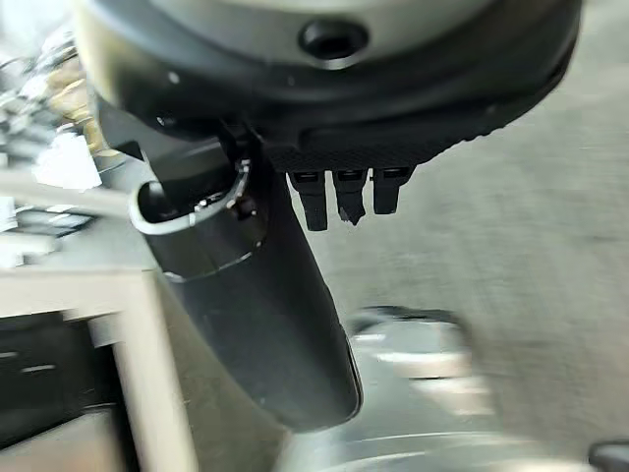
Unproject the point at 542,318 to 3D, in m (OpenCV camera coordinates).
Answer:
(0.378, 0.118, 0.495)

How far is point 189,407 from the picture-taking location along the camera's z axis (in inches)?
29.08

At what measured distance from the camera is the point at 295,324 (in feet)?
0.266

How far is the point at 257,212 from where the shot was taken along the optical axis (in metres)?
0.067

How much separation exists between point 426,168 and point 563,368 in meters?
0.404

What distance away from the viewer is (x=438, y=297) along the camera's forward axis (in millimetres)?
543

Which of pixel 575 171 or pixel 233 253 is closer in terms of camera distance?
pixel 233 253

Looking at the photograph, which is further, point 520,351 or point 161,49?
point 520,351

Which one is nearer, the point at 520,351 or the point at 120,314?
the point at 520,351

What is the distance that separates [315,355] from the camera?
0.089 m

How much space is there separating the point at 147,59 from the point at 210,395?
2.663 ft

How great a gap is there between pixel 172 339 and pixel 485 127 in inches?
33.80

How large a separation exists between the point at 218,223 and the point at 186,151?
15 millimetres

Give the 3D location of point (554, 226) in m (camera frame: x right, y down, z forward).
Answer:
(0.401, -0.035, 0.497)

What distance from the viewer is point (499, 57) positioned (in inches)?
1.92

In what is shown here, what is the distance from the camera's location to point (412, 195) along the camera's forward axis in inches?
22.41

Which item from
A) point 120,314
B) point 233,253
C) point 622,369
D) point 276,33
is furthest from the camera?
point 120,314

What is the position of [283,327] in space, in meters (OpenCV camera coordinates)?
(-0.008, 0.022, 0.079)

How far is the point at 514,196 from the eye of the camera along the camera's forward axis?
519 mm

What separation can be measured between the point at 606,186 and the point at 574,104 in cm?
14.7

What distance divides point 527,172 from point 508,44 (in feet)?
1.920

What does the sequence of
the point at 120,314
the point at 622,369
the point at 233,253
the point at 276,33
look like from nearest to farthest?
the point at 276,33, the point at 233,253, the point at 622,369, the point at 120,314

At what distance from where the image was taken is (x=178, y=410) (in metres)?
0.702
